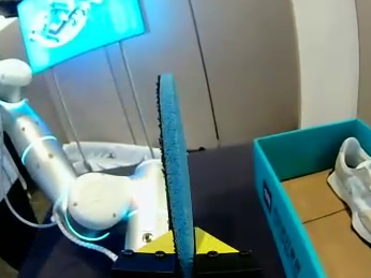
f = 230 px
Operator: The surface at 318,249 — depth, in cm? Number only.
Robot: 33.7
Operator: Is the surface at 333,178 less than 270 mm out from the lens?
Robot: no
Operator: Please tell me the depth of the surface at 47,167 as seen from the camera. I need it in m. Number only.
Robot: 0.394
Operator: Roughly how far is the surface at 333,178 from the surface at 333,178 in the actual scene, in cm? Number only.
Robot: 0.6
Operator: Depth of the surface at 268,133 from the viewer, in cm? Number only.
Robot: 166.0
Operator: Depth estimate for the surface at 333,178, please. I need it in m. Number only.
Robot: 0.453
